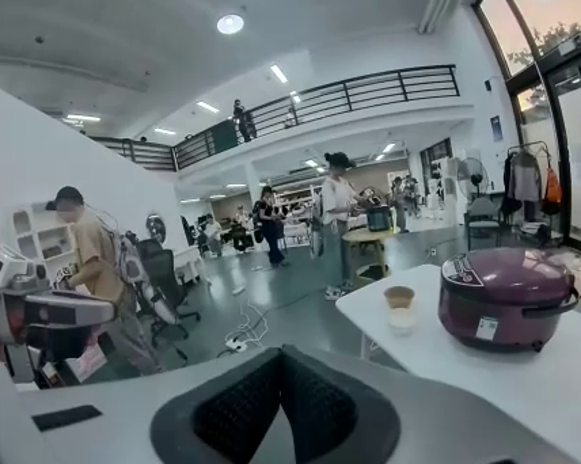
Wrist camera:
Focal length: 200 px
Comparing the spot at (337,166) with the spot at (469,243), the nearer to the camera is the spot at (337,166).
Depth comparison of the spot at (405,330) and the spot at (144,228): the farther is the spot at (144,228).
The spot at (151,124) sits 5.71m from the camera.
